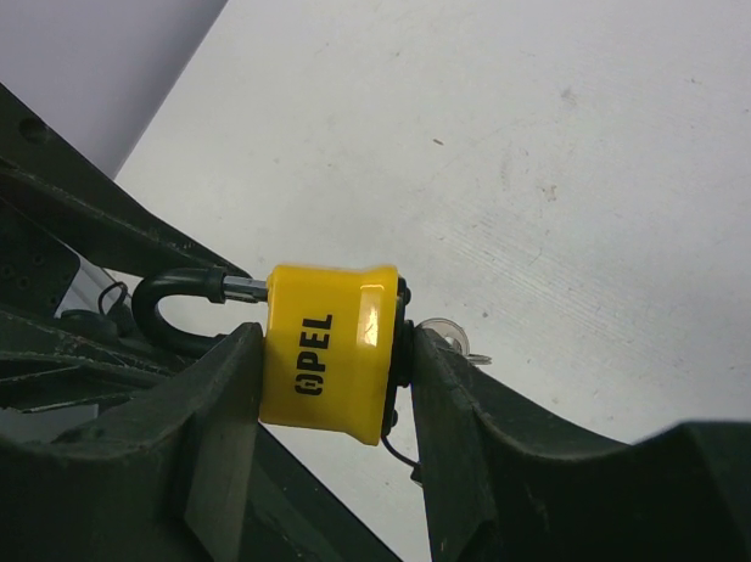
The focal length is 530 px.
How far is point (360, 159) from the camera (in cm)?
57.9
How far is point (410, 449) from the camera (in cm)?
48.3
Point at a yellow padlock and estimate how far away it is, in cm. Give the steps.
Pixel: (346, 307)
Opposite edges: (324, 429), (334, 269)
Span in the image = sqrt((334 - 324)^2 + (429 - 269)^2) = 160 px
Physical span: about 4.2 cm
Depth = focal length * physical span / span in the image = 530 * 4.2 / 160 = 13.9 cm
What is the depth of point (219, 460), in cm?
9.3
